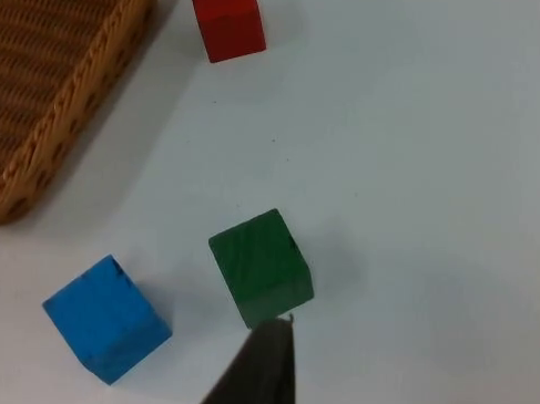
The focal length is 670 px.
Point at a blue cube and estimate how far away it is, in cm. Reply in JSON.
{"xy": [107, 317], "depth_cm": 40.2}
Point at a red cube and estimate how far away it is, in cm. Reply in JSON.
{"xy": [225, 14], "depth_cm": 52.1}
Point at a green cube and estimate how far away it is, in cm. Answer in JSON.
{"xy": [261, 267], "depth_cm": 41.0}
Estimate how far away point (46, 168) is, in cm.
49.0
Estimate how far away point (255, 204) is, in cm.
49.1
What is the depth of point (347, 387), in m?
0.42
